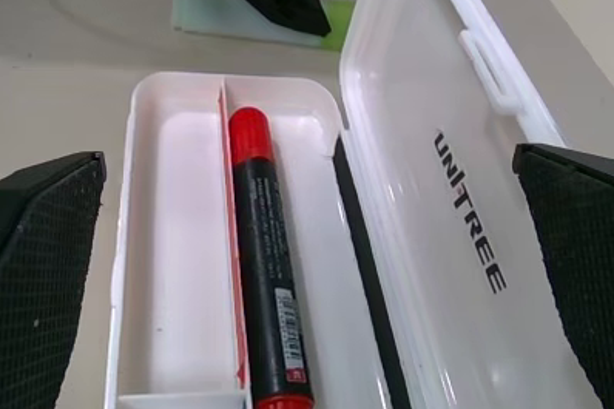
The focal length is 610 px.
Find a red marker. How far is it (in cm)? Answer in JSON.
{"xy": [267, 266], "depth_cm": 19.2}
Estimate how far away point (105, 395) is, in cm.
17.0
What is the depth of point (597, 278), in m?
0.080
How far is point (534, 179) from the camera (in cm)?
9.9
